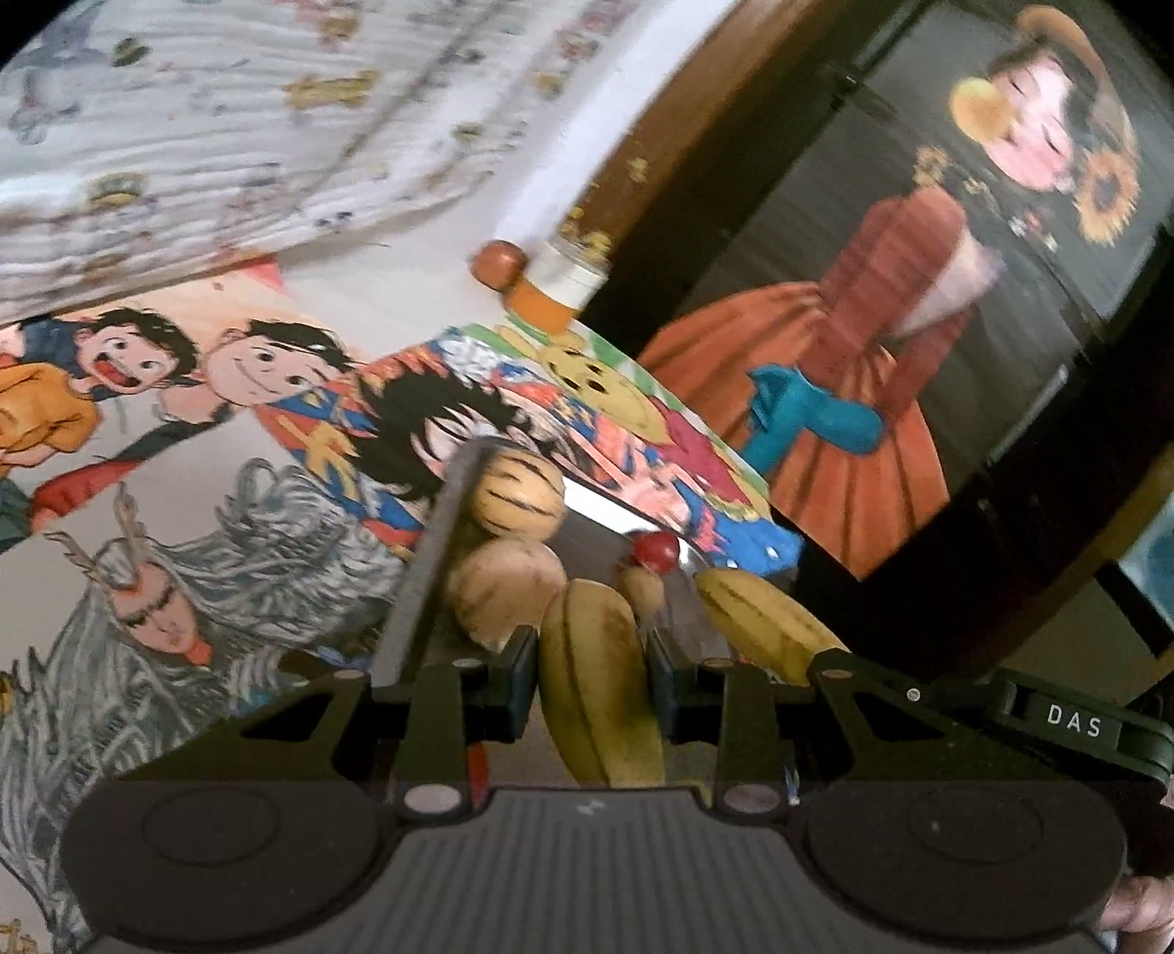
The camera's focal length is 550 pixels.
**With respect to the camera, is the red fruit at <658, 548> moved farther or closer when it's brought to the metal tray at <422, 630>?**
closer

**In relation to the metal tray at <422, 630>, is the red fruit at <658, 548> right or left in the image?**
right

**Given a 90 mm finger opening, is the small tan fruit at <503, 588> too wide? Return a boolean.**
false

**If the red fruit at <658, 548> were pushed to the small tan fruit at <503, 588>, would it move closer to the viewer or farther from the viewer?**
closer

